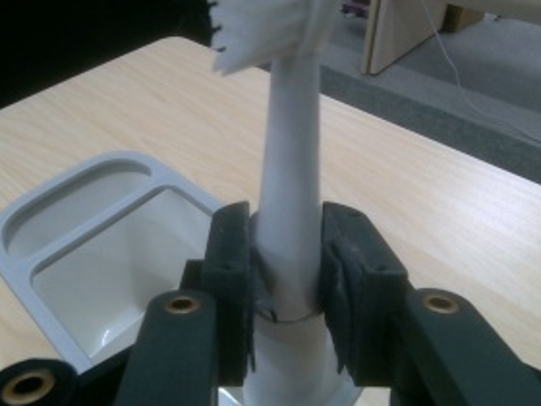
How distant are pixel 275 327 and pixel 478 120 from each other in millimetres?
1908

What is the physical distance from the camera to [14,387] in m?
0.057

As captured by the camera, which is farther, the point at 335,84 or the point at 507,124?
the point at 335,84

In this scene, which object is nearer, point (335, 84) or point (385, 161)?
point (385, 161)

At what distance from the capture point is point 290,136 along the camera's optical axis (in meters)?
0.081

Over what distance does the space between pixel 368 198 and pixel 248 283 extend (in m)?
0.275

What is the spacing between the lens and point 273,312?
92 millimetres

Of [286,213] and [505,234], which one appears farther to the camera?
[505,234]

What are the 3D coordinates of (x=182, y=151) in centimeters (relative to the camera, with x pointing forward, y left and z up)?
(38.5, 8.2, 4.7)

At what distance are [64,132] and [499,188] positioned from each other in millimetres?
398

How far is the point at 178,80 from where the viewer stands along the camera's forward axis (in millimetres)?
479

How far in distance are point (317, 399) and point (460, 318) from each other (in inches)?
1.78

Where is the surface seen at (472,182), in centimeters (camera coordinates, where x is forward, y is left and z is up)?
(35.4, -16.5, 1.7)

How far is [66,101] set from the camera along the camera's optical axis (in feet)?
1.466

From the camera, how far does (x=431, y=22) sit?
2139 mm

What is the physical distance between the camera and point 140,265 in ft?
0.724

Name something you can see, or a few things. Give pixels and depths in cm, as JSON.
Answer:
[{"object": "white brush", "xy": [286, 171], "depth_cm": 8.3}]

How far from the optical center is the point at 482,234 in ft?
1.027
